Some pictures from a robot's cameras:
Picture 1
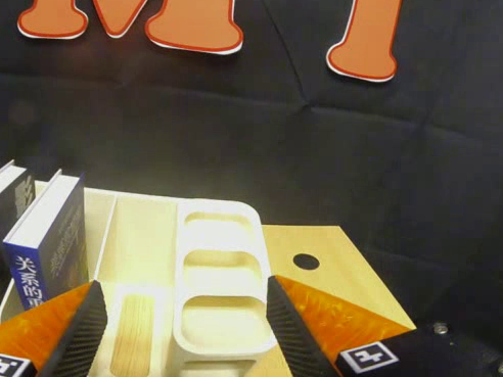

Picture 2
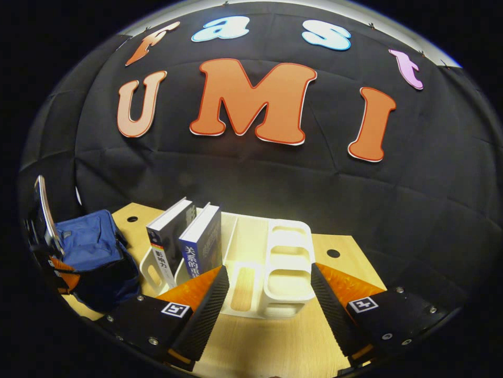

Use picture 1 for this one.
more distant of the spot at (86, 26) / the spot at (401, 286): the spot at (401, 286)
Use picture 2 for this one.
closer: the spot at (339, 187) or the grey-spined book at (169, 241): the grey-spined book at (169, 241)
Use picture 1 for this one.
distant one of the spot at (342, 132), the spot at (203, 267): the spot at (342, 132)
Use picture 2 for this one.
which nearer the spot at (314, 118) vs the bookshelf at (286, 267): the bookshelf at (286, 267)
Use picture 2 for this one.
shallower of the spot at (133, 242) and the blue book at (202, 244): the blue book at (202, 244)
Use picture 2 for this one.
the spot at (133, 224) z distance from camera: 54.7 cm
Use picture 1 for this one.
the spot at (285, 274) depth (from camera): 54.1 cm
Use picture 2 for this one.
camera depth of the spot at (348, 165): 44.8 cm
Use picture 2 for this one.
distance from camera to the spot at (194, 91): 39.7 cm
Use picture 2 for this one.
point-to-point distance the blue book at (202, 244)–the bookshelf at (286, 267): 14.7 cm
